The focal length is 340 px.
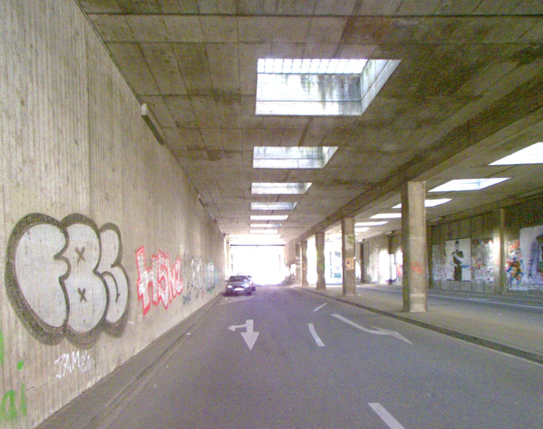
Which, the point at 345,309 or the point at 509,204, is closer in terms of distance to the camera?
the point at 345,309

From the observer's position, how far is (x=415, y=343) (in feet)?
23.3

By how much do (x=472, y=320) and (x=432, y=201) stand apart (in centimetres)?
823

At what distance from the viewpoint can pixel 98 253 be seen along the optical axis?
4.65 m

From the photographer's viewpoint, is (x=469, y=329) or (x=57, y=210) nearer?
(x=57, y=210)

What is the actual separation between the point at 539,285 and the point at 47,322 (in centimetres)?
1953

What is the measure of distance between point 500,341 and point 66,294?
7.80 metres

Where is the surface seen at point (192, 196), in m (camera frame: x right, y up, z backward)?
(-3.14, 0.65, -13.46)

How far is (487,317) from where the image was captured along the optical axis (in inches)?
423

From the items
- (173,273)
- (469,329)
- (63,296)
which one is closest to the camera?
(63,296)

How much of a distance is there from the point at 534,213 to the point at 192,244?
15.8 meters

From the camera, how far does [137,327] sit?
596cm

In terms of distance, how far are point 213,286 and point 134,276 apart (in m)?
13.3

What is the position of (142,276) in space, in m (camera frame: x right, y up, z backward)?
(-2.60, -1.23, -6.53)

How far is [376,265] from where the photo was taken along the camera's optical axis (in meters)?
35.9

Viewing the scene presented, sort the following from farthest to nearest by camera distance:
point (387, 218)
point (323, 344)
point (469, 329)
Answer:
point (387, 218), point (469, 329), point (323, 344)

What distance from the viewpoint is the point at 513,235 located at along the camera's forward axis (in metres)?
17.9

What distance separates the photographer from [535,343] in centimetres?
653

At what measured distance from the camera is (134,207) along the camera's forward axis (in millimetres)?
6394

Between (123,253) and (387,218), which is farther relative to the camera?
(387,218)

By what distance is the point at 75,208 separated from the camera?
4.13 metres

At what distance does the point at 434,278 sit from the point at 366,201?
45.5 feet

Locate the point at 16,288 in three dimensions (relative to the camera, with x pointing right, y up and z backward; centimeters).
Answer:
(-235, -67, -290)
